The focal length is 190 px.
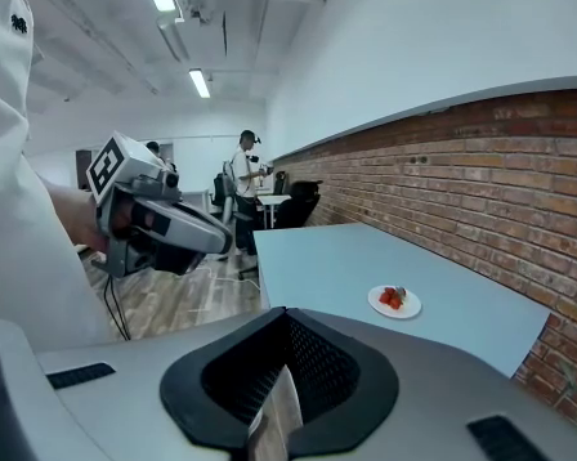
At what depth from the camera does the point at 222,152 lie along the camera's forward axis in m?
4.717

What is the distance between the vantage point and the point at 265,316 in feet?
0.332

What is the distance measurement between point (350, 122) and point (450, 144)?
70.0 cm

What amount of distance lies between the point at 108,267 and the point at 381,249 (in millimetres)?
993

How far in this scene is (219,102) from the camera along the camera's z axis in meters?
4.207

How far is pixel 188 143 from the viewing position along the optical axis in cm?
434.4

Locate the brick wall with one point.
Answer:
(542, 189)

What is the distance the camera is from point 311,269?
0.749m

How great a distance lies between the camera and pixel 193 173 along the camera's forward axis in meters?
4.657

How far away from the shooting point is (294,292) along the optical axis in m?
0.601

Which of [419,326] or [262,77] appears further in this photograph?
[262,77]

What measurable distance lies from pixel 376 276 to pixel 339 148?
4.359 feet

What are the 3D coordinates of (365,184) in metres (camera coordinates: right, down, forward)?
(0.558, -0.326, 1.335)

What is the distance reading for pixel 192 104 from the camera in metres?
3.998

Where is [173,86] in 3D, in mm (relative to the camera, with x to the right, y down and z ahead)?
(-2641, -3208, 3345)

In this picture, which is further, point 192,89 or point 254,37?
point 192,89

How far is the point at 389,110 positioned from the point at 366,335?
111.3 cm
